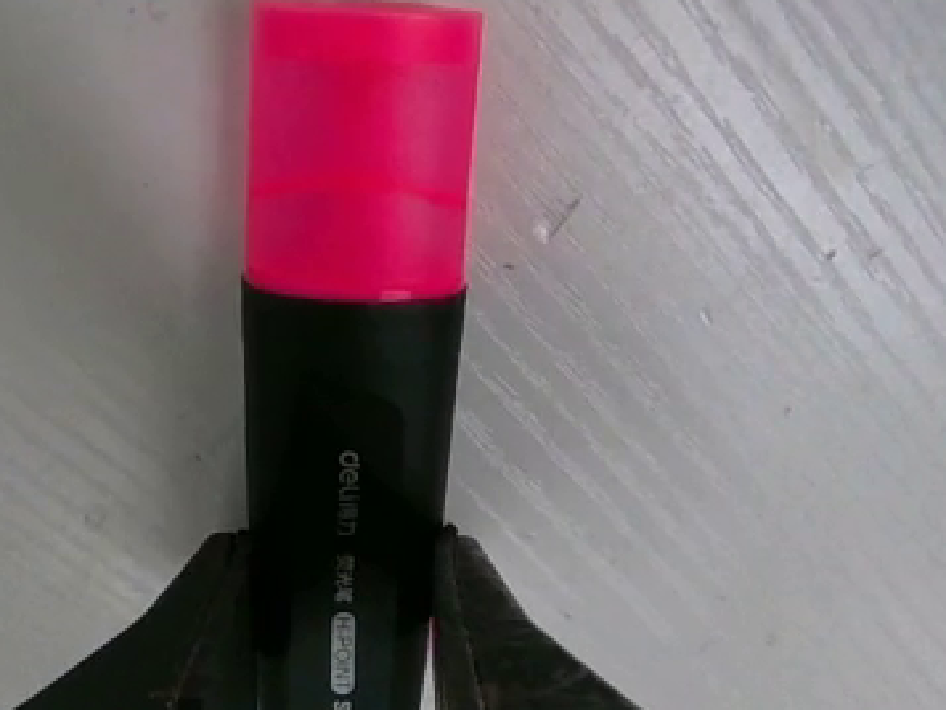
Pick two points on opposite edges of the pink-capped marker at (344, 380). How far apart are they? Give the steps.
Physical size ≈ 2.6 cm
Edges: (247, 378), (453, 384)
Size in the image = √((453 - 247)² + (384 - 378)²) = 206 px
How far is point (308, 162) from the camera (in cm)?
11.6
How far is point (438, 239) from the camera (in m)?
0.121
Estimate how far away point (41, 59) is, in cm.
12.3
